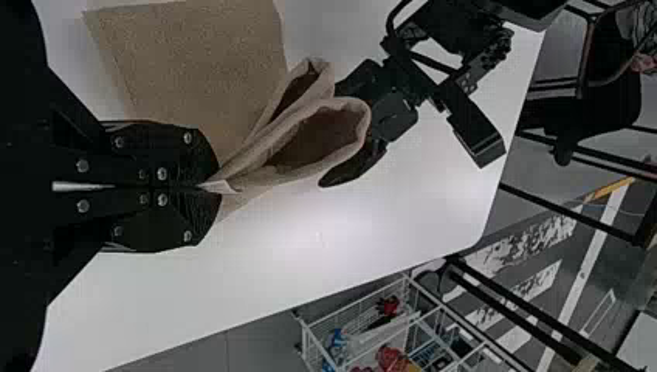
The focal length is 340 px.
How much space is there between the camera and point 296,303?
55.4 cm

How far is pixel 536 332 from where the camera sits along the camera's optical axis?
1998mm

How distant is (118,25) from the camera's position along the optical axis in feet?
1.019

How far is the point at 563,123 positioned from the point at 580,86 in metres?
0.226

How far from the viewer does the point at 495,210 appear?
258.9 cm

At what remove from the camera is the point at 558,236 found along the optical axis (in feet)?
11.805

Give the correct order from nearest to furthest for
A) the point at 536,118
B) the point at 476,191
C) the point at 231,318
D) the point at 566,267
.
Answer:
the point at 231,318
the point at 476,191
the point at 536,118
the point at 566,267

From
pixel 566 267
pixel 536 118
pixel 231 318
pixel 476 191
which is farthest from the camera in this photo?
pixel 566 267

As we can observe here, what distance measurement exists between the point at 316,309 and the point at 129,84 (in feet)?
5.363

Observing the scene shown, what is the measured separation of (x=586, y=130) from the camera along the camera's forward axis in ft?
5.674

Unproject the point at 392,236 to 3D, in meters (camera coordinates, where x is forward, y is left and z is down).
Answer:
(0.632, -0.111, 0.097)

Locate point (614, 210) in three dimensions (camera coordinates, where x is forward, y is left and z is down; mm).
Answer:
(4413, -3720, 337)

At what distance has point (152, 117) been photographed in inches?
13.88

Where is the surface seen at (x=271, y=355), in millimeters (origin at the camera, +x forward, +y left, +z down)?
(1768, 326, 905)

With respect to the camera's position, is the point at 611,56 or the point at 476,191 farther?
the point at 611,56

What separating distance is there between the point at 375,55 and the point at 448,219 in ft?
1.325

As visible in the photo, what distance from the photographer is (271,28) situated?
0.382 m

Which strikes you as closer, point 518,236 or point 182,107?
point 182,107

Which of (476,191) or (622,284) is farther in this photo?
(622,284)

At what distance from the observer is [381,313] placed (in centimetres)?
190.2

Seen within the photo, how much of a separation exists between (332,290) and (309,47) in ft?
1.305

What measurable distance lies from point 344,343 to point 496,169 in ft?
4.204

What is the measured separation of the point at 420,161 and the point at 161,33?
0.436 meters
